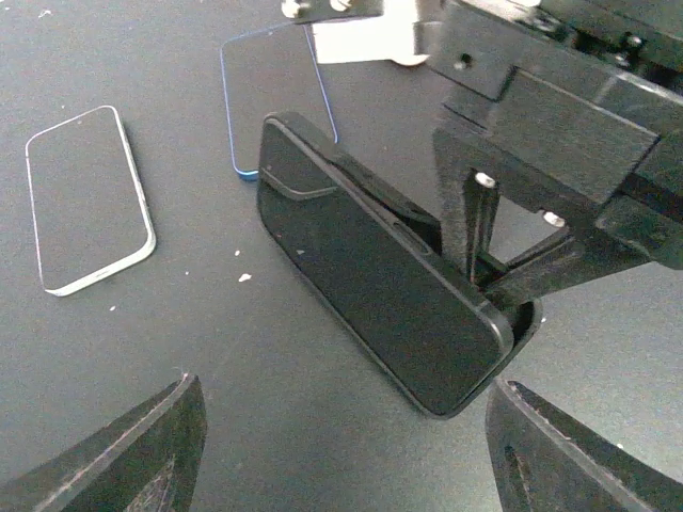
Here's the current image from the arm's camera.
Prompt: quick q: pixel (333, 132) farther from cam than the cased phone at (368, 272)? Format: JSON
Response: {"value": true}

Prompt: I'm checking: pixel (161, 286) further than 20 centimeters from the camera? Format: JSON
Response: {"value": true}

